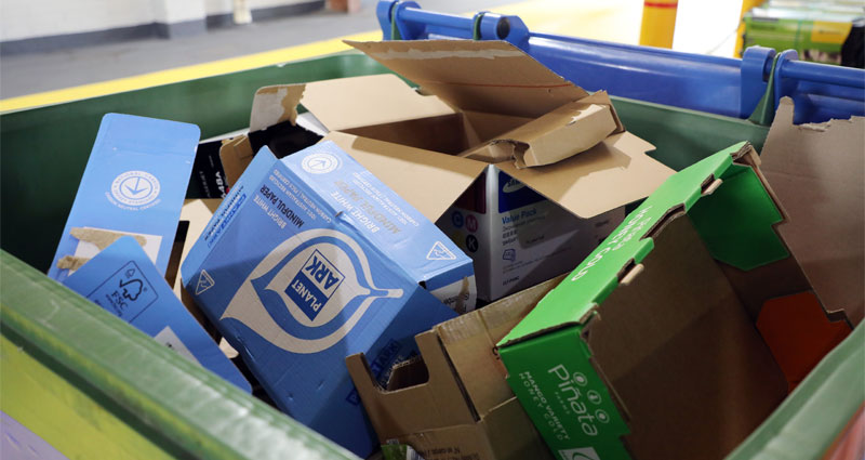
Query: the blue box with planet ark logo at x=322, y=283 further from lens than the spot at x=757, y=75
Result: no
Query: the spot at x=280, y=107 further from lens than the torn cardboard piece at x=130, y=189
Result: yes
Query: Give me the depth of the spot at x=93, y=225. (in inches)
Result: roughly 39.9 inches
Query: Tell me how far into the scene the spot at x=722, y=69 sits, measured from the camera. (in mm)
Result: roughly 1141 millimetres
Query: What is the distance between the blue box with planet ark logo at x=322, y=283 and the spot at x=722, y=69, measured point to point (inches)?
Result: roughly 22.6 inches
